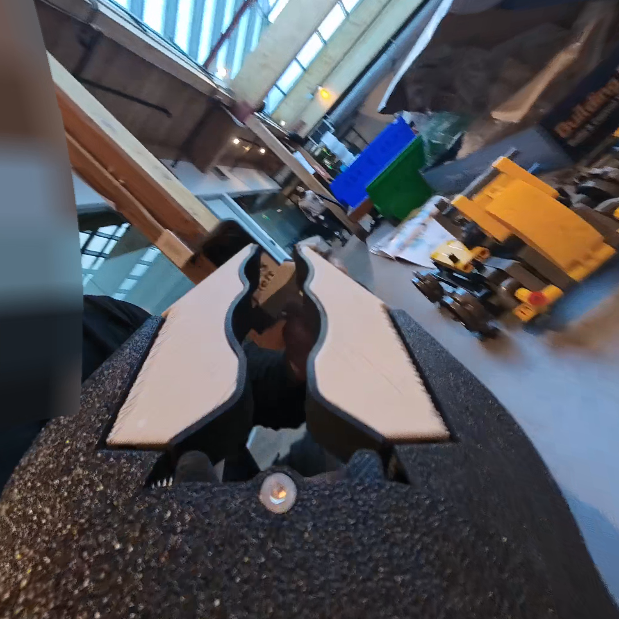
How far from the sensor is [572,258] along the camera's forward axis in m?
0.19

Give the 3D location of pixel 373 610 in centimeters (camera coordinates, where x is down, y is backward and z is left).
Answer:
(3.6, -4.5, -0.7)

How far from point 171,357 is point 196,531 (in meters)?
0.04

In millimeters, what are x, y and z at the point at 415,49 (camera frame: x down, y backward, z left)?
(-336, -409, -134)

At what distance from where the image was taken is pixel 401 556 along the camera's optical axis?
1.95 inches

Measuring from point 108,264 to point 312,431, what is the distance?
4989 mm

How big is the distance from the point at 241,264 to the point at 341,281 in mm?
36

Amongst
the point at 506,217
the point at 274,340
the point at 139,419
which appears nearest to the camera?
the point at 139,419

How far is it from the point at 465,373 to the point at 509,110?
0.41 metres

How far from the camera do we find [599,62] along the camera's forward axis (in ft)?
1.06

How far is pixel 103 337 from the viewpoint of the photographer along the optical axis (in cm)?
35.1

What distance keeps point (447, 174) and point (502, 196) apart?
15.22 inches

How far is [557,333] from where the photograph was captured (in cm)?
20.3

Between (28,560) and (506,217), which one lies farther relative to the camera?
(506,217)

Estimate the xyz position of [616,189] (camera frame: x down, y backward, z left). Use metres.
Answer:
(-0.074, -0.212, -0.184)

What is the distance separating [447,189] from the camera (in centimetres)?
58.9

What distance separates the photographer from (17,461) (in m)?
0.26

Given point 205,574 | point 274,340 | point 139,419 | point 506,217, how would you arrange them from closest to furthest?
point 205,574 < point 139,419 < point 506,217 < point 274,340

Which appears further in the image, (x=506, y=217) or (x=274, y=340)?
(x=274, y=340)

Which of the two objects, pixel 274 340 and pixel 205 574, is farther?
pixel 274 340

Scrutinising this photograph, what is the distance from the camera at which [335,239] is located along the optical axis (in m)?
3.31

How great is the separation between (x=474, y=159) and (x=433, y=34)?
0.17m

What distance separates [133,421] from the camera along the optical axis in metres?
0.07
